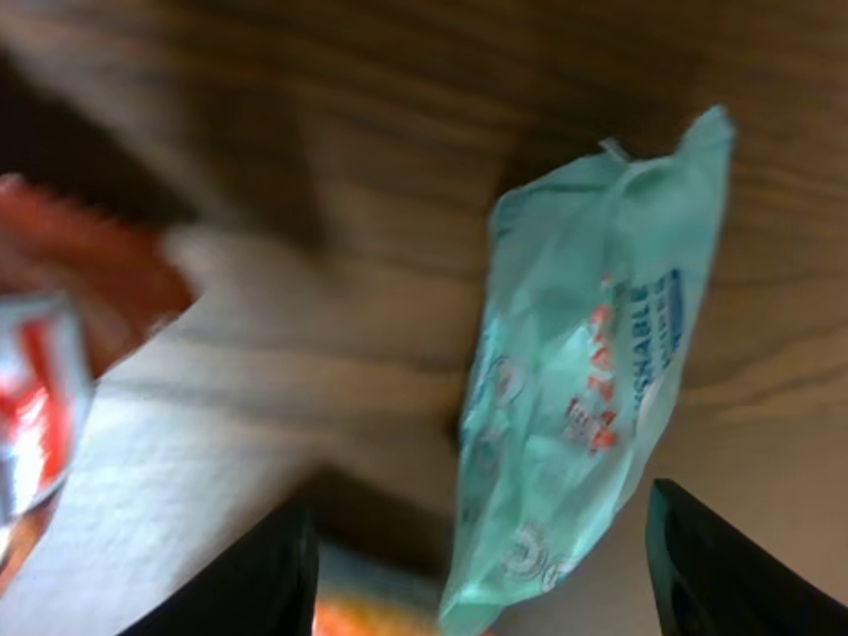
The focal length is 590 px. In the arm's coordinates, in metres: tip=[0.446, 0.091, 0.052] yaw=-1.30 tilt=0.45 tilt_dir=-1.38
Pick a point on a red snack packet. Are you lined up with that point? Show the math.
Red snack packet: at (33, 289)
Spot straight below the gripper: (361, 368)
Offset right in the image ≈ -0.053 m
Offset up in the image ≈ 0.041 m
Image right, in the arm's axes = (cos(yaw), sin(yaw)) = (cos(-1.30), sin(-1.30)) = (0.267, -0.964)
Image up, in the arm's axes = (-sin(yaw), cos(yaw)) = (0.964, 0.267)
Move = offset right × image right + offset up × image up = -0.053 × (0.267, -0.964) + 0.041 × (0.964, 0.267) = (0.025, 0.062) m
Target = tip + move = (0.446, 0.091) + (0.025, 0.062) = (0.471, 0.153) m
Distance to move = √(0.025² + 0.062²) = 0.067 m
Lined up (within 0.02 m)? 0.067 ≥ 0.02, so no
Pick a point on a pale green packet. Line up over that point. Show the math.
Pale green packet: at (606, 229)
Spot straight below the gripper: (361, 368)
Offset right in the image ≈ 0.046 m
Offset up in the image ≈ 0.037 m
Image right, in the arm's axes = (cos(yaw), sin(yaw)) = (cos(-1.30), sin(-1.30)) = (0.267, -0.964)
Image up, in the arm's axes = (-sin(yaw), cos(yaw)) = (0.964, 0.267)
Move = offset right × image right + offset up × image up = 0.046 × (0.267, -0.964) + 0.037 × (0.964, 0.267) = (0.048, -0.034) m
Target = tip + move = (0.446, 0.091) + (0.048, -0.034) = (0.494, 0.057) m
Distance to move = √(0.048² + (-0.034)²) = 0.059 m
Lined up already (within 0.02 m)? 0.059 ≥ 0.02, so no
